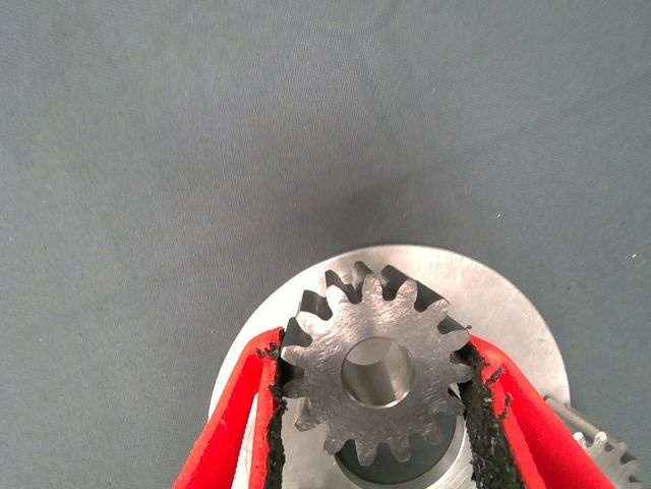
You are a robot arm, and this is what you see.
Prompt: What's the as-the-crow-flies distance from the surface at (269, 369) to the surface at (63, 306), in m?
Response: About 0.104 m apart.

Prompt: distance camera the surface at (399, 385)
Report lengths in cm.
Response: The surface at (399, 385) sits about 8.7 cm away.

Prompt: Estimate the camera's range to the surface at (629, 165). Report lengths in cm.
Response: Around 16.3 cm.

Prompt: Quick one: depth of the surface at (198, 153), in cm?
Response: It's 14.3 cm away.

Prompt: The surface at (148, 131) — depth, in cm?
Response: I'd say 14.1 cm.

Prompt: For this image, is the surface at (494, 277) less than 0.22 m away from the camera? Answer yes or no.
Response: yes

